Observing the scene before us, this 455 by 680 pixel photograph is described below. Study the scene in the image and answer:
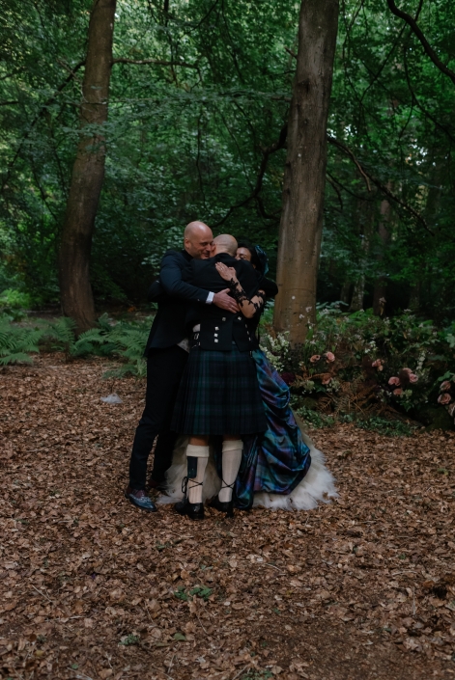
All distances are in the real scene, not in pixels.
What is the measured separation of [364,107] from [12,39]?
5.11m

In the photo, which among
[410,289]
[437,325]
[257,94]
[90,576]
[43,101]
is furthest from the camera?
[410,289]

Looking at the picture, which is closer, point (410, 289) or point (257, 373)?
point (257, 373)

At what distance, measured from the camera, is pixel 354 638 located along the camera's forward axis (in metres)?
2.66

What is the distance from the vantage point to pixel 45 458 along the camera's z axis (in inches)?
187

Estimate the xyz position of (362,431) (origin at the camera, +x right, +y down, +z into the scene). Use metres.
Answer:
(1.34, 0.91, 5.71)

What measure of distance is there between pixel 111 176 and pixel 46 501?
8.18 meters

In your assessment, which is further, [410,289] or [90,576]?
[410,289]

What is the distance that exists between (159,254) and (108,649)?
33.4 feet

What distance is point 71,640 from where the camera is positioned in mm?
2572

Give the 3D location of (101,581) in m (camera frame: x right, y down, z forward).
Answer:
(-0.67, 1.29, 3.07)

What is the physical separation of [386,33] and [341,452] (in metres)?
7.83

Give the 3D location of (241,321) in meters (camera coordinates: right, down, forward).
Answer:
(0.09, -0.12, 3.74)

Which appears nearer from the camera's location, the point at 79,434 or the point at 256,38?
the point at 79,434

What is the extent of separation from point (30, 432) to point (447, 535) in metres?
3.61

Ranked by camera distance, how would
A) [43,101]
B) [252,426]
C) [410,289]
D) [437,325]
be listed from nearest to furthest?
[252,426]
[43,101]
[437,325]
[410,289]

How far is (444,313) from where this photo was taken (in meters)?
12.6

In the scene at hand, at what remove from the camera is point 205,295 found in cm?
355

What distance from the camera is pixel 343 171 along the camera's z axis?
1114cm

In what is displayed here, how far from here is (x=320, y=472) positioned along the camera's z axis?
4.39 metres

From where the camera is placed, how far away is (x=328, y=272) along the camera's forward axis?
55.9ft

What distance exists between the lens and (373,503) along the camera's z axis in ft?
13.8

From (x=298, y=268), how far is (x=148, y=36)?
6996mm
